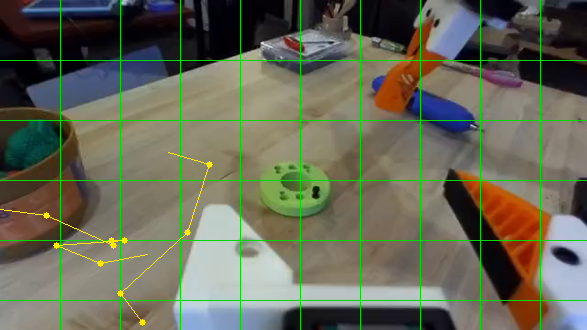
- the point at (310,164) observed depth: 18 inches
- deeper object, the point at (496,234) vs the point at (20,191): The point at (20,191)
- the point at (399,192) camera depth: 18 inches
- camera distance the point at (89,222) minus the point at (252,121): -8 inches
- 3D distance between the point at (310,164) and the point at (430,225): 7 inches
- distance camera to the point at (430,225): 16 inches
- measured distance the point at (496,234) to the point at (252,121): 19 inches
